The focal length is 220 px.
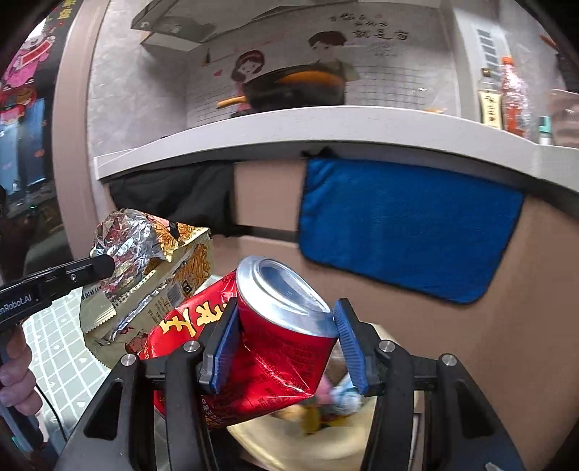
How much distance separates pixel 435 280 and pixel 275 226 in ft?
1.008

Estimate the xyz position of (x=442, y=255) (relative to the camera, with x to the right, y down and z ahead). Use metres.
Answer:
(0.248, 0.016, 0.295)

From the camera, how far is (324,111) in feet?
0.905

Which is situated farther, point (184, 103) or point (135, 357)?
point (184, 103)

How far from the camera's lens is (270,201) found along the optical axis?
0.403 meters

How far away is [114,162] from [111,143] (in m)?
0.294

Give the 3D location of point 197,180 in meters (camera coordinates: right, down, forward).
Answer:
(-0.199, -0.142, 0.446)

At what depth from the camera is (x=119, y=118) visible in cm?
69.1

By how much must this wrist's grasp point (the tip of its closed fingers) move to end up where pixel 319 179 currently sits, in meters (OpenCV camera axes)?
(0.048, -0.141, 0.209)

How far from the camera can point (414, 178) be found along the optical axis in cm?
27.8

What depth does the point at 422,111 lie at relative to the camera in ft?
0.715

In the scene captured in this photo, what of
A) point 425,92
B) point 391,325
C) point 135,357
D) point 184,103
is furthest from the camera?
point 184,103

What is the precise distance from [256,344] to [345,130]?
0.291 m

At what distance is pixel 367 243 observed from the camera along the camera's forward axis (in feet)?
1.139

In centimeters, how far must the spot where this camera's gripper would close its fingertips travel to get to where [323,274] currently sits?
29.2

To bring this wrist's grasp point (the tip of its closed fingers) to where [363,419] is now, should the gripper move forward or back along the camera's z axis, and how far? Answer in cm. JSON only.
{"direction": "forward", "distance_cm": 6.5}

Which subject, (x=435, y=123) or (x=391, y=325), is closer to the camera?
(x=435, y=123)

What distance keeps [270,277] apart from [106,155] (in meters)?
1.076

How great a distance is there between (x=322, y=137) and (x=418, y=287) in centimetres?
29.1

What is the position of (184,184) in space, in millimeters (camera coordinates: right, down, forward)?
(-242, -142, 464)

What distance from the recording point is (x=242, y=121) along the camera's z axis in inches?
13.13

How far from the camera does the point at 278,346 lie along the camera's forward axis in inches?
3.62

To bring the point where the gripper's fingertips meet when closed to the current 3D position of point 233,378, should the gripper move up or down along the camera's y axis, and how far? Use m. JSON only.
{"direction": "down", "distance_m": 0.028}

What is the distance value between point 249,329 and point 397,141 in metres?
0.290

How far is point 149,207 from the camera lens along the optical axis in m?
0.545

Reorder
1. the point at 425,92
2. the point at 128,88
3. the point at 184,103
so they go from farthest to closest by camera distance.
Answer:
the point at 184,103, the point at 128,88, the point at 425,92
